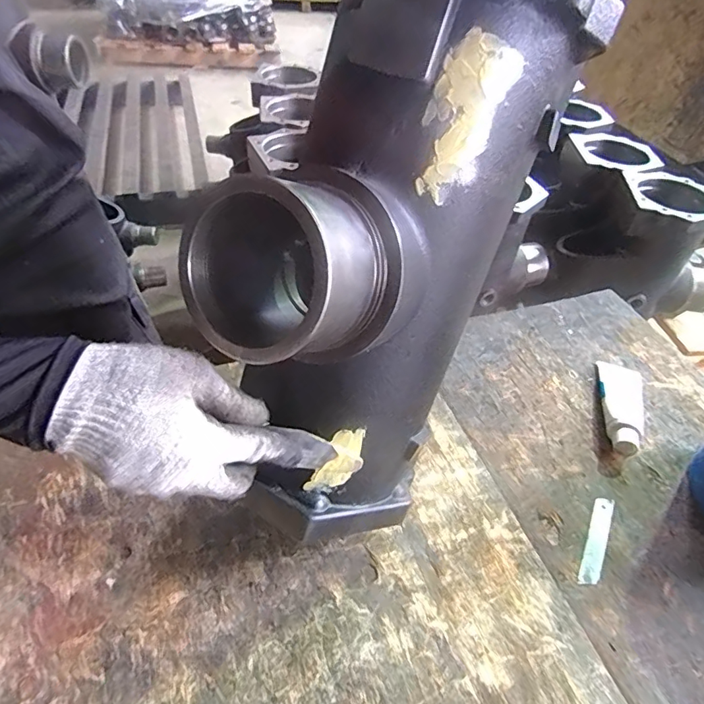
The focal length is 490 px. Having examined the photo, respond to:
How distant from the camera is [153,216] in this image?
163.9cm

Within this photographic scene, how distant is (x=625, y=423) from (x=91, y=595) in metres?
0.559

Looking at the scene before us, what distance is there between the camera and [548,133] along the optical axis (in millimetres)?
328

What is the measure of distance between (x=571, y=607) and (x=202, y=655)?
32.0cm

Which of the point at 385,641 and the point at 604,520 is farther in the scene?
the point at 604,520

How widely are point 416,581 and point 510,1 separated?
442mm

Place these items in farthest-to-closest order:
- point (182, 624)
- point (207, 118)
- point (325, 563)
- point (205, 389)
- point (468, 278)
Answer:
point (207, 118), point (325, 563), point (182, 624), point (468, 278), point (205, 389)

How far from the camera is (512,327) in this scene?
70.6 centimetres

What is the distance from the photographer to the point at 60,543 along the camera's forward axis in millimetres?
450

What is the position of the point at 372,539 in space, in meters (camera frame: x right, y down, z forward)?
(0.020, 0.180, 0.472)

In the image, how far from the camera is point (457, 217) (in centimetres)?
32.1

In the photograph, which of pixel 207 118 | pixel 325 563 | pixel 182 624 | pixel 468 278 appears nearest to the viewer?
pixel 468 278

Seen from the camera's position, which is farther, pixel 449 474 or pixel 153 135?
pixel 153 135

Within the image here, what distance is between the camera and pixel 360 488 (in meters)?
0.392

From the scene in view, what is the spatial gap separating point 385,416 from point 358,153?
18.6 centimetres

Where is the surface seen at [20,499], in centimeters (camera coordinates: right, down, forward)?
(-31.9, 14.2, 47.3)

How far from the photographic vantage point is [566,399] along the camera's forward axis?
23.93 inches

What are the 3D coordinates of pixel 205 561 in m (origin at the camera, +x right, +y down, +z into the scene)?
(-0.134, 0.191, 0.448)

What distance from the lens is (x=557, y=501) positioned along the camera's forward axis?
510mm

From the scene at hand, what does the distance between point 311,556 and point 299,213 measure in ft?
1.113

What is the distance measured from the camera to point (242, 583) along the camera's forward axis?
0.437 metres

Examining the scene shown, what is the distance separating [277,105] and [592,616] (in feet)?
3.899
